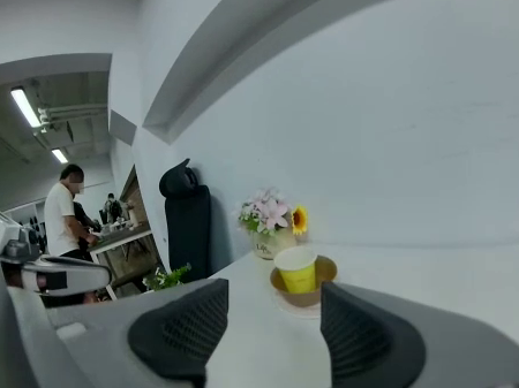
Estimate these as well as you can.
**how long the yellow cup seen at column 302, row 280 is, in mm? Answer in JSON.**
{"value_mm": 83}

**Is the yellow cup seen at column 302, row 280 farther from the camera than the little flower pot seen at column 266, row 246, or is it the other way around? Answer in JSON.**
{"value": "little flower pot"}

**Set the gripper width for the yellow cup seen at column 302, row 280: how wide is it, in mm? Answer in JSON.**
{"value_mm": 56}

